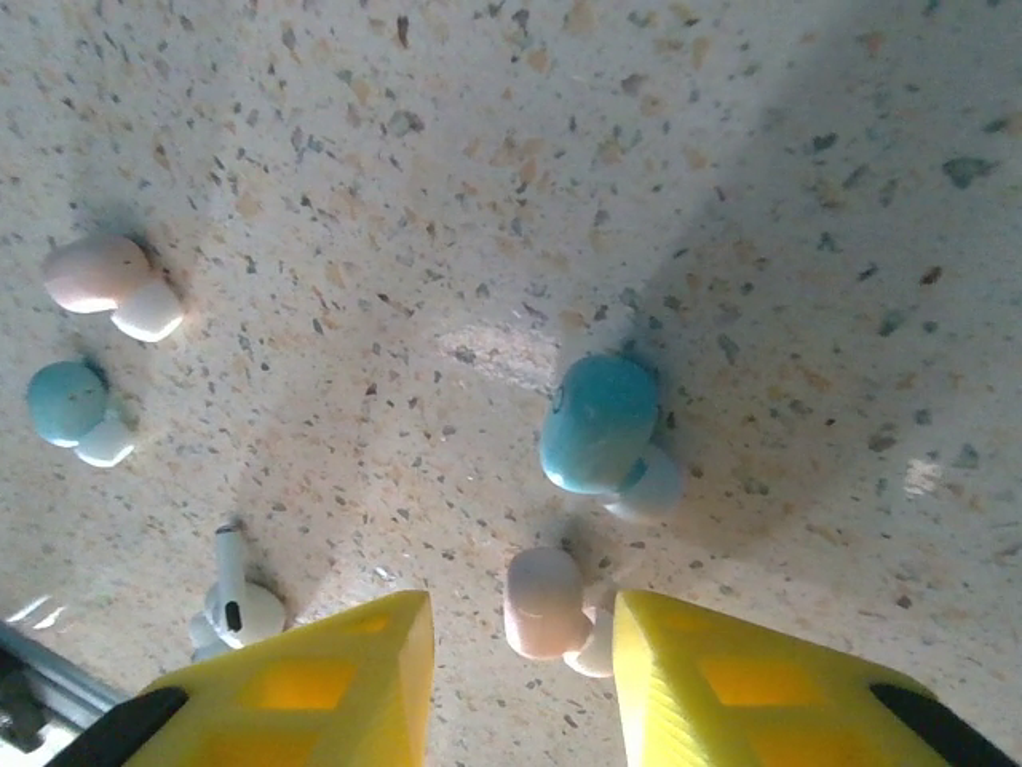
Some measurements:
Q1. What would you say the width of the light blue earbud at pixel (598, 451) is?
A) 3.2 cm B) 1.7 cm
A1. B)

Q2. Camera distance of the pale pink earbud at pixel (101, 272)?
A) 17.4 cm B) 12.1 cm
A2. B)

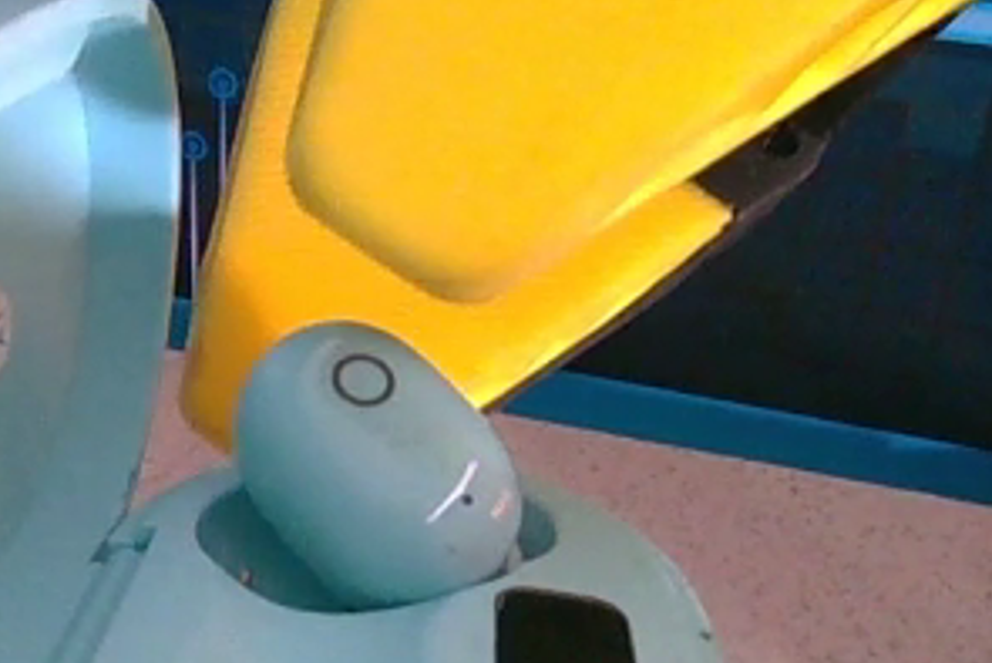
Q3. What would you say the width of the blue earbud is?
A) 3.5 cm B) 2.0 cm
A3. B)

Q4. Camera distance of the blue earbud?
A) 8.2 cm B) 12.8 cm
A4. A)

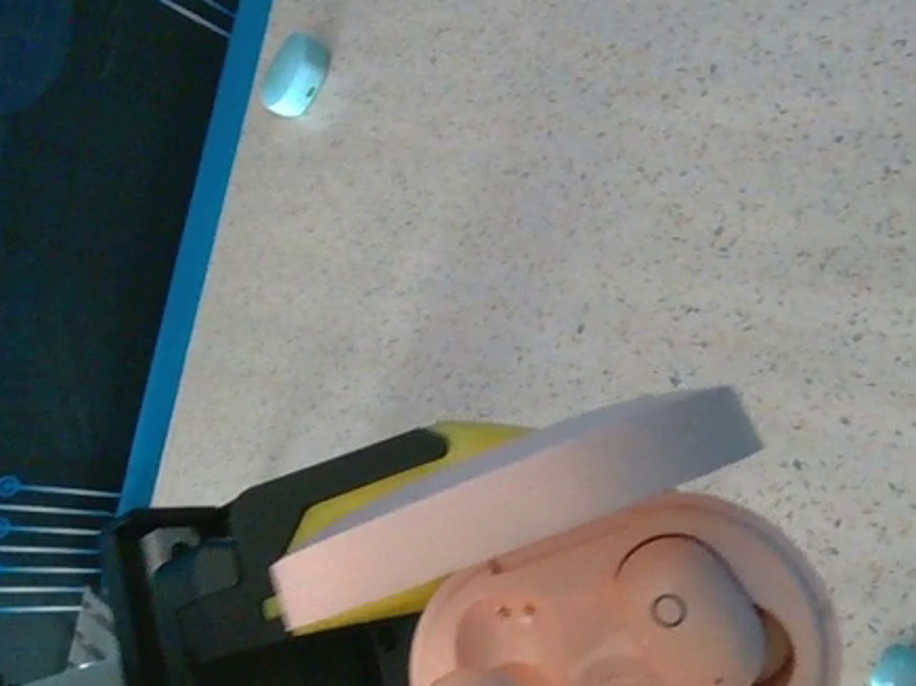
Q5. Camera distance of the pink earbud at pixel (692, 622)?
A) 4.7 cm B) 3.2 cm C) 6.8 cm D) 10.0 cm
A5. D)

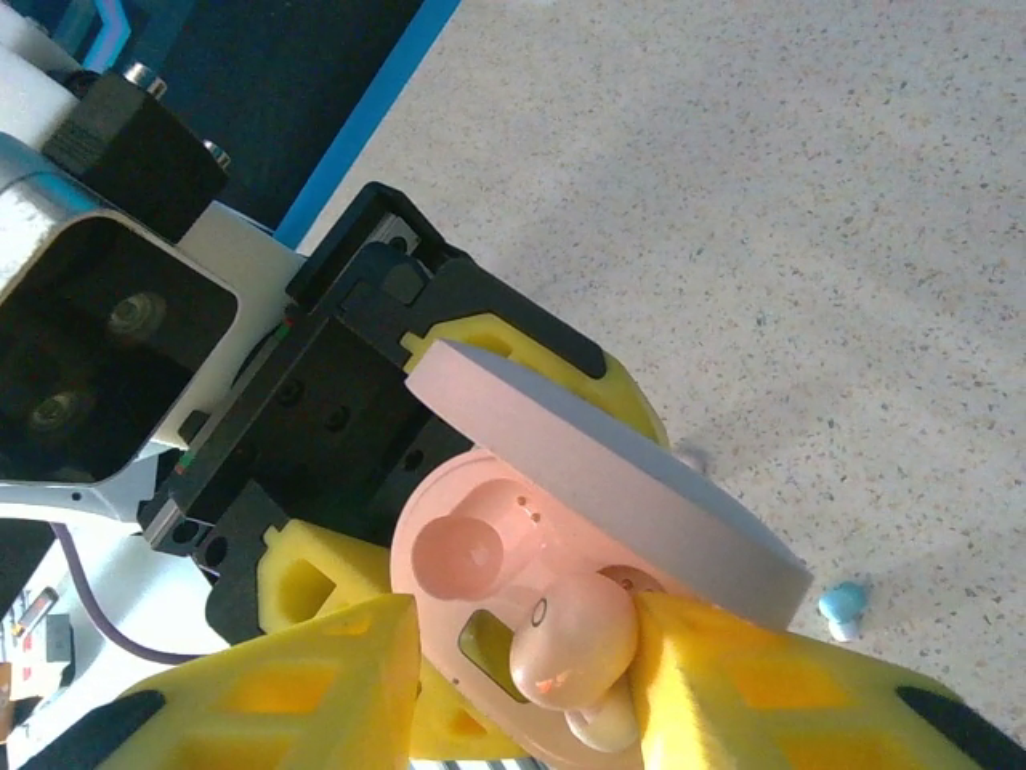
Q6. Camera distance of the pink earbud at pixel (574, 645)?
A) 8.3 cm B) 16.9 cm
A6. A)

